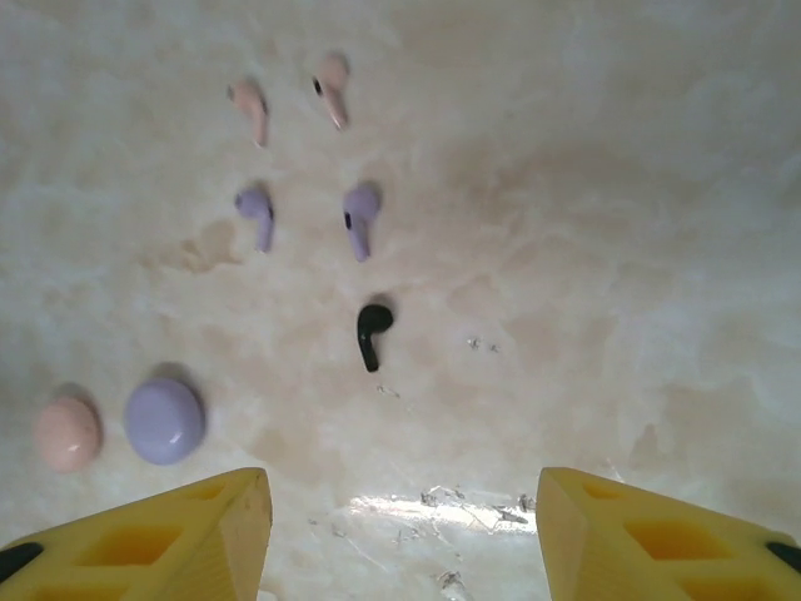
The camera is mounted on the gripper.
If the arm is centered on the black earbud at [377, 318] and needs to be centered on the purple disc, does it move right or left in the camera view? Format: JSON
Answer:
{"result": "left"}
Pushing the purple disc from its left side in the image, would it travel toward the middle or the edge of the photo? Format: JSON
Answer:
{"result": "the middle"}
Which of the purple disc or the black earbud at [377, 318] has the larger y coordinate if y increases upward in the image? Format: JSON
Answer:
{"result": "the black earbud"}
